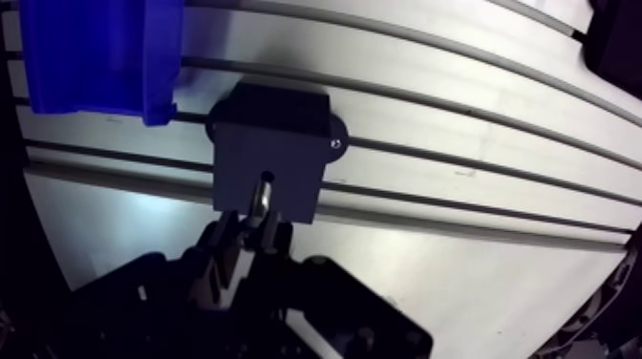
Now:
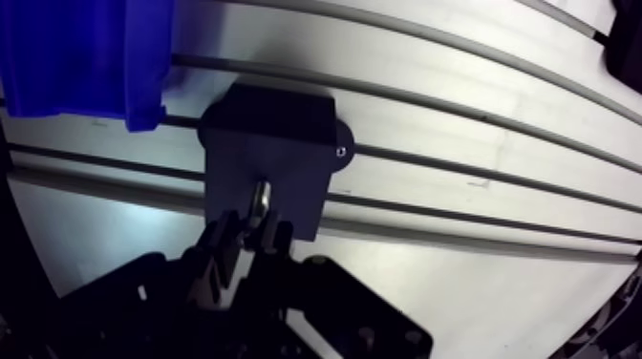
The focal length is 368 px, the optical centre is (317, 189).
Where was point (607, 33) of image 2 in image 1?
[584, 32]
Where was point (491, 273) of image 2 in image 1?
[481, 259]
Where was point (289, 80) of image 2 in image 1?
[289, 79]
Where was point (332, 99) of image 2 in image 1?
[327, 96]
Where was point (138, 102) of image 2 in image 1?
[154, 100]
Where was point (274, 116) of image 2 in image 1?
[275, 111]
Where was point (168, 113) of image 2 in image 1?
[179, 109]
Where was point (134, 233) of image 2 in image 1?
[145, 222]
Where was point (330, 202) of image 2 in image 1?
[325, 191]
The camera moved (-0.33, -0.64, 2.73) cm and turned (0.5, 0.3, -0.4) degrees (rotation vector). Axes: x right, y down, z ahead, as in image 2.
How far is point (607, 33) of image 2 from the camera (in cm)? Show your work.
Same point in image 1: (584, 32)
Lens distortion: too large to triangulate
Depth: about 20.8 cm
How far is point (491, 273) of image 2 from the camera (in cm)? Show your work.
Same point in image 1: (481, 259)
Lens distortion: too large to triangulate
Depth: about 35.4 cm
